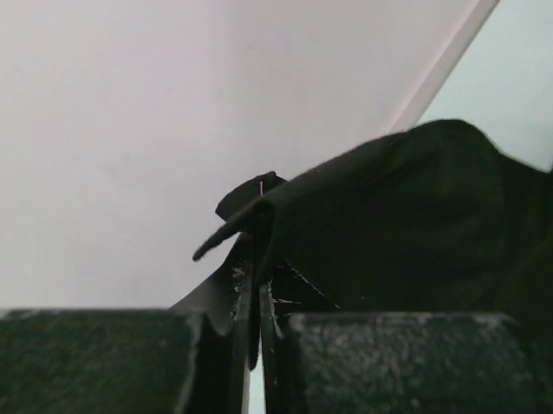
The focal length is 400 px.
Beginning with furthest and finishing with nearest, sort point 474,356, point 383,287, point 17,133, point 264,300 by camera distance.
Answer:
1. point 383,287
2. point 17,133
3. point 264,300
4. point 474,356

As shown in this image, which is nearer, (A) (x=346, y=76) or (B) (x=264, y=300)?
(B) (x=264, y=300)

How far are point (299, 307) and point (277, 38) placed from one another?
0.31 metres

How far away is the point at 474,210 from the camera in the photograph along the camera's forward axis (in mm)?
350

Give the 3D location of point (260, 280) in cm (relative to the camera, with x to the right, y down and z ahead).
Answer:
(-0.4, 1.8, 9.7)

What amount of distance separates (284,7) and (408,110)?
0.22 meters

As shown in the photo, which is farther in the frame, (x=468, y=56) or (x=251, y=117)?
(x=468, y=56)

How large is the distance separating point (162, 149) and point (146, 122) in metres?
0.03

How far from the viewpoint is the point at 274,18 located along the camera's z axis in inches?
13.18

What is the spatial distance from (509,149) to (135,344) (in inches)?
17.52

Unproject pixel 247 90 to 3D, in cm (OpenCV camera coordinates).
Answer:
(-2.6, -10.5, 34.4)

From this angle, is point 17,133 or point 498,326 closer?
point 498,326

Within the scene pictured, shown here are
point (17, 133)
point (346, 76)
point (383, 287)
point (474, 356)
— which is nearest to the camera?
point (474, 356)

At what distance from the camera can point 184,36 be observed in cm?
29.1

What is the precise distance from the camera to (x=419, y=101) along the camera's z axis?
483 mm

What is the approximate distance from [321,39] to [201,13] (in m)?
0.13

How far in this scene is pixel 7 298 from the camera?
28.0 centimetres

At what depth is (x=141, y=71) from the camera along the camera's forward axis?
0.28m

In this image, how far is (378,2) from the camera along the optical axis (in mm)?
405

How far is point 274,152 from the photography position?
390 mm

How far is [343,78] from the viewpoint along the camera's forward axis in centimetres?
41.3

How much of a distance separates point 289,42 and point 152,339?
362mm

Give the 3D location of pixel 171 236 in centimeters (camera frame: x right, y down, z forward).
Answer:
(-9.5, 2.6, 35.1)
